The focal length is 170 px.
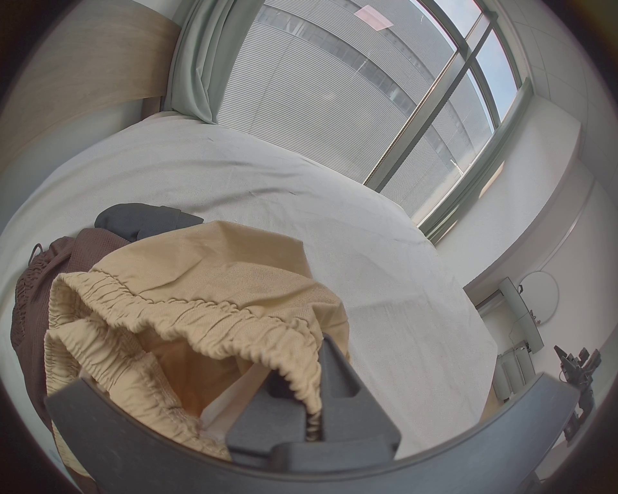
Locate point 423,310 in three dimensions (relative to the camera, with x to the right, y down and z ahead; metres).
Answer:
(0.334, 0.185, 0.410)

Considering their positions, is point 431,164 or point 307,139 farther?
point 431,164

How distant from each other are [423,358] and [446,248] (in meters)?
1.994

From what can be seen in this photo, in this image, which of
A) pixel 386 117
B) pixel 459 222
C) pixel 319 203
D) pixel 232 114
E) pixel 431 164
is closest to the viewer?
pixel 319 203

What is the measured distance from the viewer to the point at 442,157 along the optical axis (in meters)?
1.231

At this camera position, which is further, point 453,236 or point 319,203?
point 453,236

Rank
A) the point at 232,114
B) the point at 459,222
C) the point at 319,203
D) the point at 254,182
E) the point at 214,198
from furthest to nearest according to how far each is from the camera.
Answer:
the point at 459,222
the point at 232,114
the point at 319,203
the point at 254,182
the point at 214,198

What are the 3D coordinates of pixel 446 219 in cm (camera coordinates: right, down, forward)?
(161.8, -32.2, 159.5)

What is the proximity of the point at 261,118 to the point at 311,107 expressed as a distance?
0.327 meters

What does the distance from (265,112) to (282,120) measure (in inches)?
4.64

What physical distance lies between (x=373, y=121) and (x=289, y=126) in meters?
0.637

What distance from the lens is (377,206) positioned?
3.119ft

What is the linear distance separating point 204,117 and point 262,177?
61.6 centimetres

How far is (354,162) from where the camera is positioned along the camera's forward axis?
48.96 inches

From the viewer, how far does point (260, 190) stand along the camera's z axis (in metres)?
0.417

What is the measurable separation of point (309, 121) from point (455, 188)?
1.689 m

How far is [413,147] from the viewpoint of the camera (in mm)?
1081

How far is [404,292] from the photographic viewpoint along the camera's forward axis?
42.1 centimetres

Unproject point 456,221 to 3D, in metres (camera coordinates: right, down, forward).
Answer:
(1.775, -0.307, 1.583)

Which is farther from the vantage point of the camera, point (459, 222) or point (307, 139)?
point (459, 222)

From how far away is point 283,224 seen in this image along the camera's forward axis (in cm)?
36.8

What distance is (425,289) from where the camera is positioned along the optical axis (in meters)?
0.505

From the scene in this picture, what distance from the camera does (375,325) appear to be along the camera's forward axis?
11.51 inches
